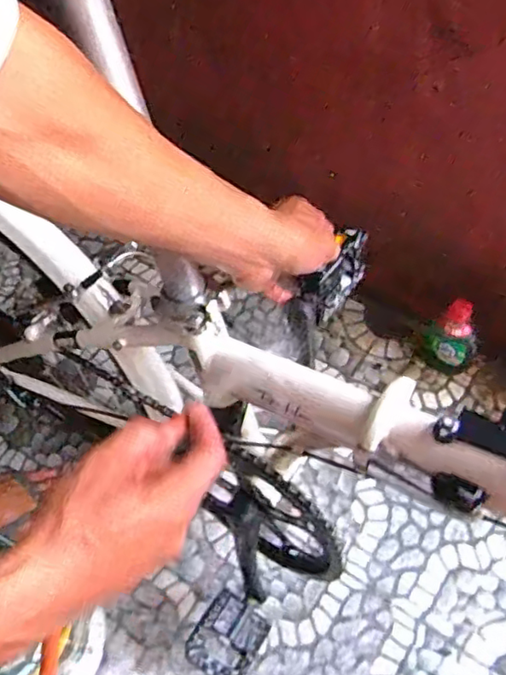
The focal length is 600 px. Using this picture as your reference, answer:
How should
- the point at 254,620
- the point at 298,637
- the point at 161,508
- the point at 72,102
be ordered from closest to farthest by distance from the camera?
the point at 72,102 < the point at 161,508 < the point at 254,620 < the point at 298,637

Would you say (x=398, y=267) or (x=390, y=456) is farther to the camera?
(x=398, y=267)

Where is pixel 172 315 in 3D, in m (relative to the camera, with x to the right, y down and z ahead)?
(-0.064, -0.018, 0.483)

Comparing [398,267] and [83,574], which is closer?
[83,574]

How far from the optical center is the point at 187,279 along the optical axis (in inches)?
18.65

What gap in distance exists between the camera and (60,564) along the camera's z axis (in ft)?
1.023

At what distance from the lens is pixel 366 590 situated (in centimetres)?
81.1

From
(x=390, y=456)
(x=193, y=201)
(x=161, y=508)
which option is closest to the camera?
(x=161, y=508)

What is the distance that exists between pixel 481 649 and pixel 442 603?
0.066 m

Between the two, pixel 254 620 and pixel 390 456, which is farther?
pixel 254 620

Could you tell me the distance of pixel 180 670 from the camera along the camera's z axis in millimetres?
792

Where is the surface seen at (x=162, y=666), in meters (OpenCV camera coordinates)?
(-0.119, 0.431, 0.798)

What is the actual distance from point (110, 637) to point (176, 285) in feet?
1.895

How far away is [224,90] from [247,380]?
536 mm

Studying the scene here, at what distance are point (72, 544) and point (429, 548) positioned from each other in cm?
63.8

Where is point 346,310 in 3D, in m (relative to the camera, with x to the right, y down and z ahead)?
(0.161, -0.047, 1.032)

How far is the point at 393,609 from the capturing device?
2.604 feet

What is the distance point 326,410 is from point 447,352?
20.15 inches

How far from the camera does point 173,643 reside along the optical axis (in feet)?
2.656

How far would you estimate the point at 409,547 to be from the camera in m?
0.833

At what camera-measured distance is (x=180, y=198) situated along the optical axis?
0.370 m

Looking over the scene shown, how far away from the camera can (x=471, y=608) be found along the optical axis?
2.563 feet

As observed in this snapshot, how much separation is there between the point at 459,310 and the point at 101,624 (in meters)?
0.657
